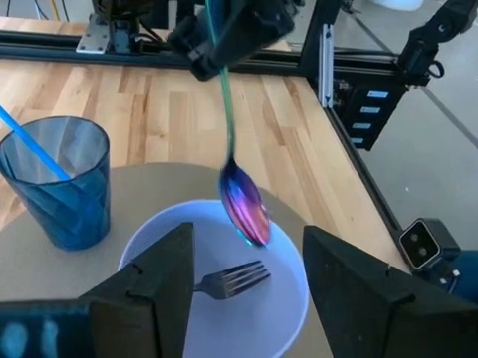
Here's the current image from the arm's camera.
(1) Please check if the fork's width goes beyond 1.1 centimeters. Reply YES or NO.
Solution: YES.
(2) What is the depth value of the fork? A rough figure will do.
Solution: 29 centimeters.
